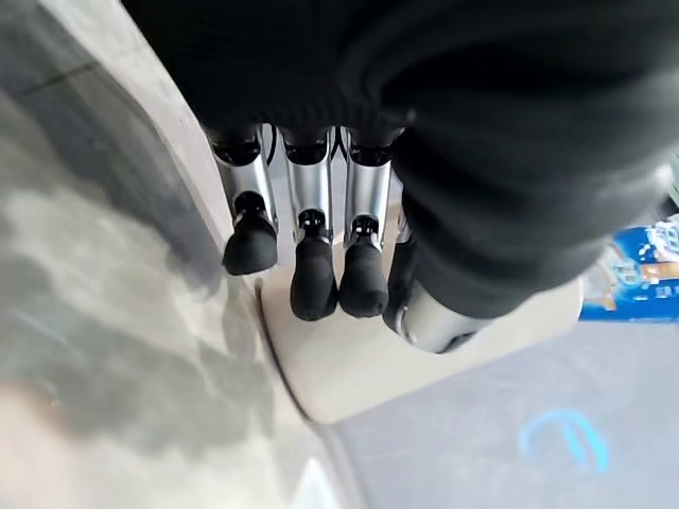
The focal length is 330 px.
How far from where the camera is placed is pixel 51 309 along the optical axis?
0.047 metres

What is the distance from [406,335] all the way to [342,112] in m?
0.073

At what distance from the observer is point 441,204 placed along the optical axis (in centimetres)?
6.2

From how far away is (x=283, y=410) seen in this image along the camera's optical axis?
13.4 centimetres

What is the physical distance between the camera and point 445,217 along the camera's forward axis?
0.064 meters

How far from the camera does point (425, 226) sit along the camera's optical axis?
0.071 meters

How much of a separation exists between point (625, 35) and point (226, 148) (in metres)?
0.101

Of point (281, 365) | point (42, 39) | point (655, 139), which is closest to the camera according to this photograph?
point (655, 139)

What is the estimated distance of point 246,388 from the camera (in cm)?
10.7

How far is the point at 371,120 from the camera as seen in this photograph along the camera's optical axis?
71mm

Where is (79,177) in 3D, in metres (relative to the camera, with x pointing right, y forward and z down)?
(-0.050, 0.063, -0.018)

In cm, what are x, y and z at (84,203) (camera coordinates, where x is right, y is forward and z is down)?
(-4.9, 6.2, -1.3)

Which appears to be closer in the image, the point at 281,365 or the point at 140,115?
the point at 140,115

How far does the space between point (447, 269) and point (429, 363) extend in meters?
0.100

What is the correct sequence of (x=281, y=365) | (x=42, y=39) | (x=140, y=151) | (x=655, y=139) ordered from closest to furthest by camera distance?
(x=655, y=139) < (x=42, y=39) < (x=140, y=151) < (x=281, y=365)

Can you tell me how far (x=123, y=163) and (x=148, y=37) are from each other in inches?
1.20

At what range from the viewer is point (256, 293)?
0.513 feet

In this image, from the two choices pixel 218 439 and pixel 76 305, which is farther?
pixel 218 439

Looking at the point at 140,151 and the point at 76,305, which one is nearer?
the point at 76,305

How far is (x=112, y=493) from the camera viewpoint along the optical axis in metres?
0.045

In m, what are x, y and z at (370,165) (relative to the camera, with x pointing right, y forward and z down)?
(0.008, 0.119, -0.039)

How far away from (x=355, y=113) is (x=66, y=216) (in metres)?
0.056

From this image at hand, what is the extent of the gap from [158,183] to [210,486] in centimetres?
8.0
